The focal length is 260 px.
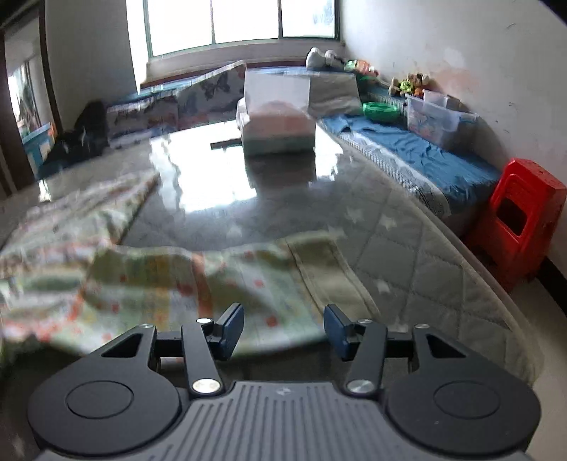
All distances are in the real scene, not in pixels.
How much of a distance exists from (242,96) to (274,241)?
1793 mm

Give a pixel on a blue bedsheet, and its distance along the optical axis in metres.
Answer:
(417, 155), 1.157 metres

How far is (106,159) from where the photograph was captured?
49.8 centimetres

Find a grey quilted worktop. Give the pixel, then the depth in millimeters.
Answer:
(407, 226), 257 millimeters

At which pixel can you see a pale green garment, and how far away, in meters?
(149, 280), 0.206 meters

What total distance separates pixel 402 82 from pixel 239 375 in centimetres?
211.9

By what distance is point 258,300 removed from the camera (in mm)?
190

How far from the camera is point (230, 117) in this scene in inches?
66.33

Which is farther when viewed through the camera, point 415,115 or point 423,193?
point 415,115

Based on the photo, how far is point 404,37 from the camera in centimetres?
139.8

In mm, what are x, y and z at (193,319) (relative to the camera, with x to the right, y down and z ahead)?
(-67, 54, 181)

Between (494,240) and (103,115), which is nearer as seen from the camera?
(494,240)

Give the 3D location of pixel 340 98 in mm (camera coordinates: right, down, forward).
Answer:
(425, -1131, 1750)

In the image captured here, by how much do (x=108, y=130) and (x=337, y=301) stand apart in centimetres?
205.9

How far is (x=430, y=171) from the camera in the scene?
3.382ft

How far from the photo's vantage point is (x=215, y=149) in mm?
448

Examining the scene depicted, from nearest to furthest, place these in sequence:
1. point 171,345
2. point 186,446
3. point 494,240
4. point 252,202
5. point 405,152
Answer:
point 186,446
point 171,345
point 252,202
point 494,240
point 405,152

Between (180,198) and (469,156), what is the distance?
61.11 inches

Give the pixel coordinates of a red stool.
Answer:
(525,212)

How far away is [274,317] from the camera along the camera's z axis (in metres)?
0.180

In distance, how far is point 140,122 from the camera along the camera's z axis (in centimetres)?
152.5
